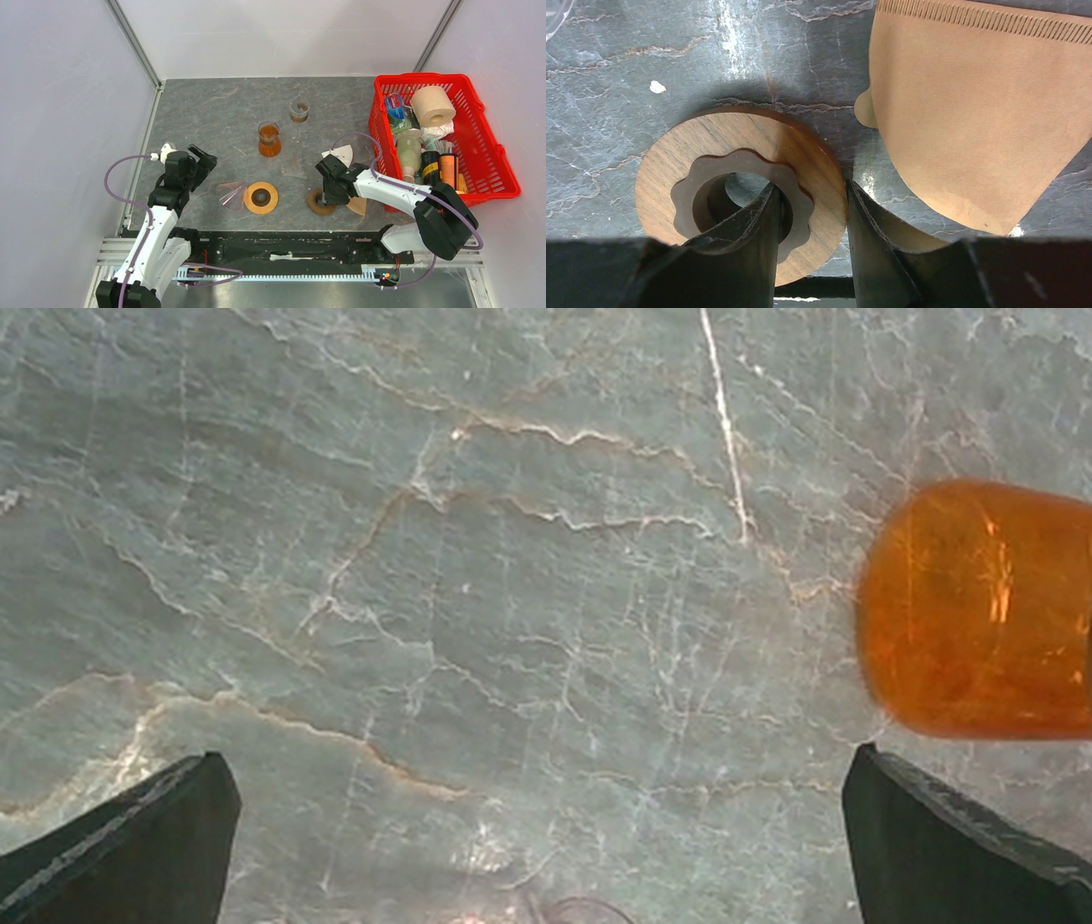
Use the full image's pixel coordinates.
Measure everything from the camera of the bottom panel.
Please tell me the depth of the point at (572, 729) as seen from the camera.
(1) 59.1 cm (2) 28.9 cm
2
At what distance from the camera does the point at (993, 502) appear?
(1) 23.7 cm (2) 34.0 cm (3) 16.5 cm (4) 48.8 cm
2
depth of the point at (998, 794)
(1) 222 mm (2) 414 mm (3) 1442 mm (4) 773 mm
2
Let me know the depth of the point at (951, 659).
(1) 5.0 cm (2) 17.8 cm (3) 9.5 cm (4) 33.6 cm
4
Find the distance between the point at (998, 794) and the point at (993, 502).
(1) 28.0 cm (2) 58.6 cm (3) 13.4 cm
3
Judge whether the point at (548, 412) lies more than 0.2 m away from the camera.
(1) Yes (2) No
1
